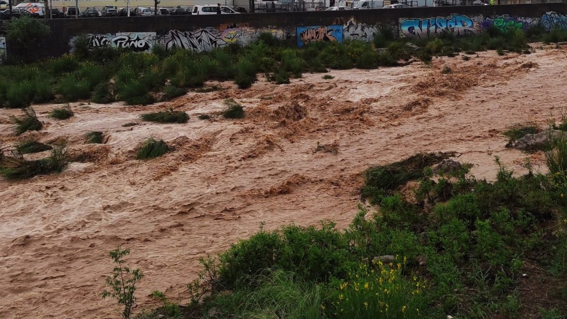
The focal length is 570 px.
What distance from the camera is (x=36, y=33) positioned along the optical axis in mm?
23469

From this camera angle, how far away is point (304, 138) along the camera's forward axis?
37.5ft

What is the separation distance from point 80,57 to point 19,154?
13.4m

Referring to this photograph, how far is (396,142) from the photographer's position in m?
10.8

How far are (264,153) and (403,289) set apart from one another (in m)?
6.17

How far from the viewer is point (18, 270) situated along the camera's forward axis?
22.0 feet

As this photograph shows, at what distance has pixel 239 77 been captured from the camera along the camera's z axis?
58.1ft

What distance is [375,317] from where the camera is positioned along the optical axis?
4.39 meters

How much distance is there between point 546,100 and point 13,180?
11.3 m

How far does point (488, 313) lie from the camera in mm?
4723

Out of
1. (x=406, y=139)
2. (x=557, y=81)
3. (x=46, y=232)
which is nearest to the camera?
(x=46, y=232)

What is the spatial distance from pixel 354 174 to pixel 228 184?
6.72 ft

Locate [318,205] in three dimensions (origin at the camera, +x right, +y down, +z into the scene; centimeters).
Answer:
(50, 66, 820)

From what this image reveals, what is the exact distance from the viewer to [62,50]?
80.0 ft

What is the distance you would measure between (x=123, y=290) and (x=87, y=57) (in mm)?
19731

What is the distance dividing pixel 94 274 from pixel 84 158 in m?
4.71

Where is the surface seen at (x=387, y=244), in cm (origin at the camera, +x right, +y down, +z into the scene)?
(110, 90, 602)

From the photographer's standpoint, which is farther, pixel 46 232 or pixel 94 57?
pixel 94 57

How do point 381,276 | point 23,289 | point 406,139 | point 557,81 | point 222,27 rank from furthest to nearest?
point 222,27, point 557,81, point 406,139, point 23,289, point 381,276

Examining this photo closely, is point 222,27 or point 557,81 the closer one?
point 557,81

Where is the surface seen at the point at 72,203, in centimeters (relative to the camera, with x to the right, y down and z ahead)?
(-322, 67, 867)

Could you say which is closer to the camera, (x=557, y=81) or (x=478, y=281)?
(x=478, y=281)

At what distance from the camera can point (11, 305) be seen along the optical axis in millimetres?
5965
